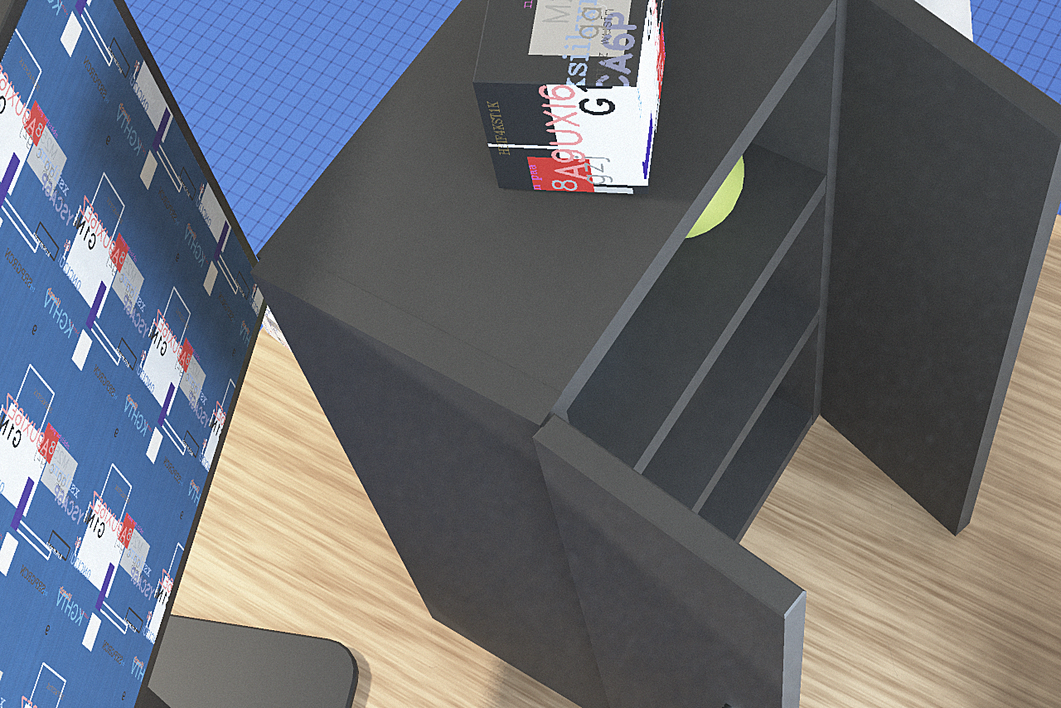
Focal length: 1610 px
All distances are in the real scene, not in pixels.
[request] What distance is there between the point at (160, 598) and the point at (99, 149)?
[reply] 285 mm
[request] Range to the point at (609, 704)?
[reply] 986 mm
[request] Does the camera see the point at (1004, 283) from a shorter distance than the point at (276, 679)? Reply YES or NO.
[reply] YES
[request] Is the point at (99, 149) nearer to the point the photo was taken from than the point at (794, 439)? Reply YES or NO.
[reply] YES
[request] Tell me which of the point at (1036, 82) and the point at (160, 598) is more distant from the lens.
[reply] the point at (1036, 82)
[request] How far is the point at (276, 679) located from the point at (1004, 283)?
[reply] 560 mm
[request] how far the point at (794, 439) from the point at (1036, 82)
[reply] 1187 mm
